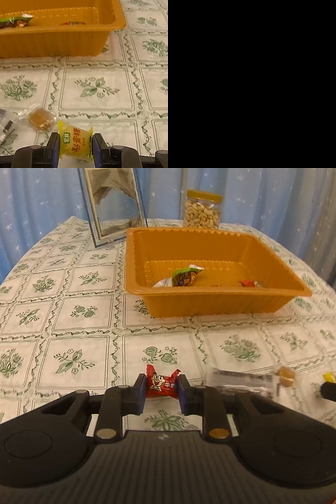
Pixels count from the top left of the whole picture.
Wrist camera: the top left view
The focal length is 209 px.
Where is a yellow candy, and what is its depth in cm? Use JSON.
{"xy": [76, 142], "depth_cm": 13.6}
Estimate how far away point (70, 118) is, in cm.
21.9
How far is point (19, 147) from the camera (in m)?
0.197
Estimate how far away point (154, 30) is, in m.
0.336
